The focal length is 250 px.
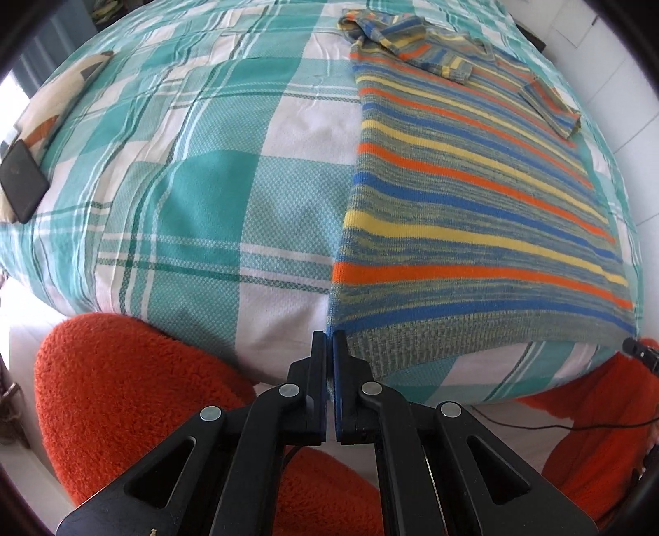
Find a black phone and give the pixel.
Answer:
[23, 186]

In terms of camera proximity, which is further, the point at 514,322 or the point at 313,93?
the point at 313,93

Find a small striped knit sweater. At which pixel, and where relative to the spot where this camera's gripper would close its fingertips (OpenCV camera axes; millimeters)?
[474,198], offset (116, -93, 38)

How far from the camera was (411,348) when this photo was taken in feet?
0.508

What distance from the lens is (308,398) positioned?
0.250ft

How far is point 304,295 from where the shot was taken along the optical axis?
16.3 cm

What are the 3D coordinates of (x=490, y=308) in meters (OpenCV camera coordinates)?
(0.122, 0.026, 0.159)

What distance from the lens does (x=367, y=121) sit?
0.173 metres

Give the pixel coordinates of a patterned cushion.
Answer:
(58, 103)

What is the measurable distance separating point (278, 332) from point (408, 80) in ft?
0.905

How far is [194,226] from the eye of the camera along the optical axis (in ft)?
0.513

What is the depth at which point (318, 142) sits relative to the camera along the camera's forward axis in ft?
0.579

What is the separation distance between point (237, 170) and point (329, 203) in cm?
7.3

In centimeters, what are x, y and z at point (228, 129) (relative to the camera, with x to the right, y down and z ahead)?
(-8.1, -11.9, 17.5)

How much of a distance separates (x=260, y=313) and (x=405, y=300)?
94 mm

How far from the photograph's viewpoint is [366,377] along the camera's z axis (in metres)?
0.087

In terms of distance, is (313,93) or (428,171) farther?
(313,93)

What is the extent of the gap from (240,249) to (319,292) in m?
0.059

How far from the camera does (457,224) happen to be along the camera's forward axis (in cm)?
16.3

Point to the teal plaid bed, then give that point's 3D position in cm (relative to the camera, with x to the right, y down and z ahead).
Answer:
(214, 198), at (-7.8, -5.2, 16.0)

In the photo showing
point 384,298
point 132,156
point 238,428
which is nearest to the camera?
point 238,428
